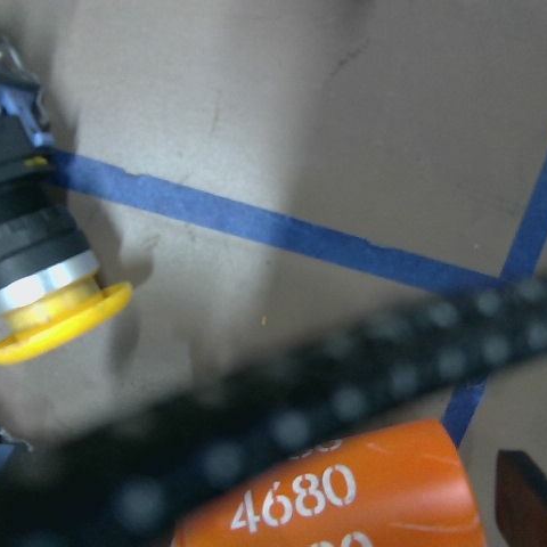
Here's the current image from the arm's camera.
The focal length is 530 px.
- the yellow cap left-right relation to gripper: left
